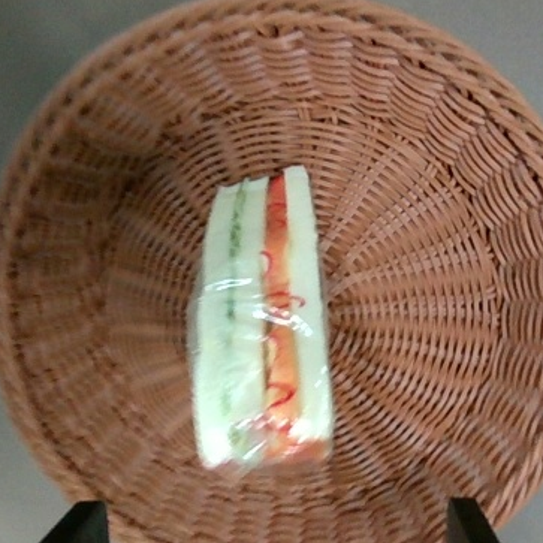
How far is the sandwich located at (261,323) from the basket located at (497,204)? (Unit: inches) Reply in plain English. The sandwich located at (261,323) and the basket located at (497,204) sit about 5.2 in from each other.
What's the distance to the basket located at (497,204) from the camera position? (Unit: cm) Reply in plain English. The basket located at (497,204) has a depth from the camera of 28.5 cm.
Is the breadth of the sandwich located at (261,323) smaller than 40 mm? no
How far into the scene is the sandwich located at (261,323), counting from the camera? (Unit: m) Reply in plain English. Relative to the camera, the sandwich located at (261,323) sits at a depth of 0.238 m.
